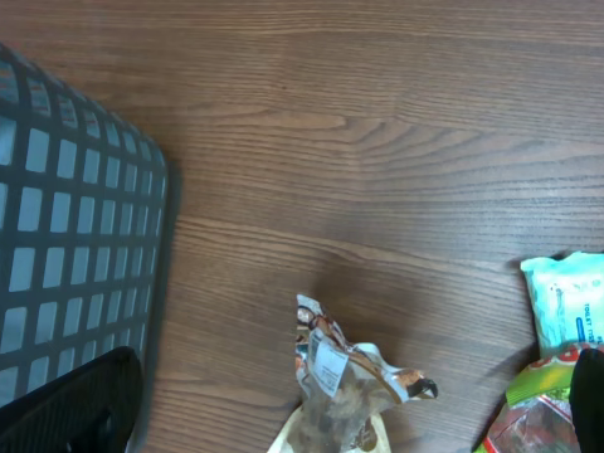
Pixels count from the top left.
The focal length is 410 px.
### How far forward, along the gripper's axis, is the teal packet near (576, 283) from the tips of the jaws? Round it.
Around 20 cm.

### From the wrist camera, does the teal packet near (576, 283) show up left or right of the gripper?
Right.

